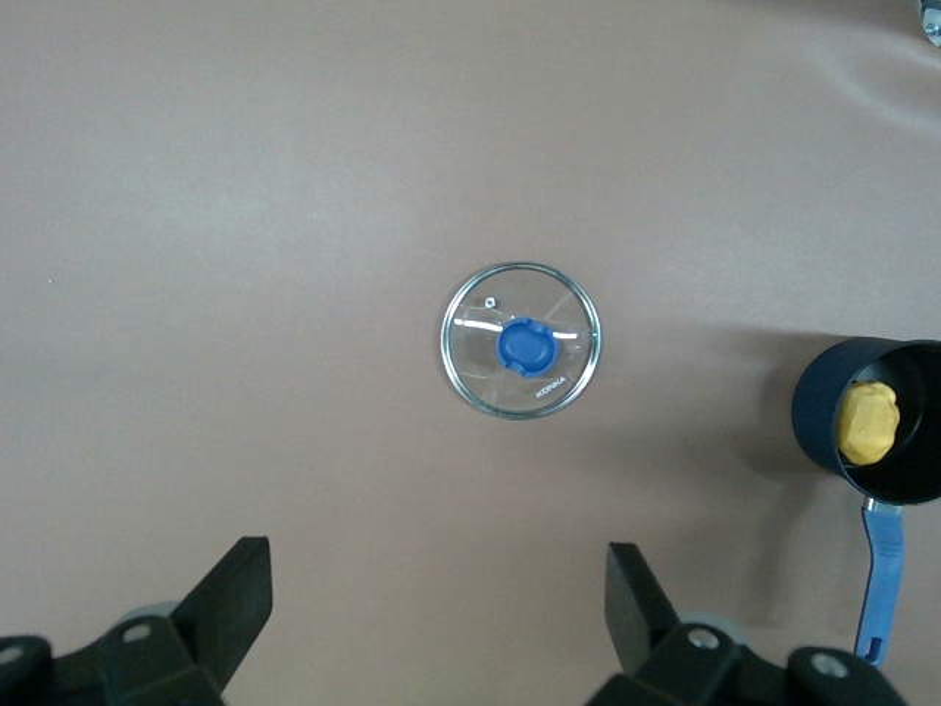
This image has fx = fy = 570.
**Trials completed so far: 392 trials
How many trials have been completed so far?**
392 trials

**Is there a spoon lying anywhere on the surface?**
No, there is no spoon in view.

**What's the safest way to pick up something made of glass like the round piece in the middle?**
Grip it gently by the blue knob and lift it straight up so the glass doesn't get knocked.

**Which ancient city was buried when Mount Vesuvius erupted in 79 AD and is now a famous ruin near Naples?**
Pompeii

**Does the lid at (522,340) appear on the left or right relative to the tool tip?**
right

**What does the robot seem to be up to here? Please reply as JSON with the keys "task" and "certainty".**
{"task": "possibly putting the glass lid on the pot, or moving the yellow item in or out of it", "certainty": "low"}

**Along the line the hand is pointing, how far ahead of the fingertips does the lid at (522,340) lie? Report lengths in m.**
0.418 m

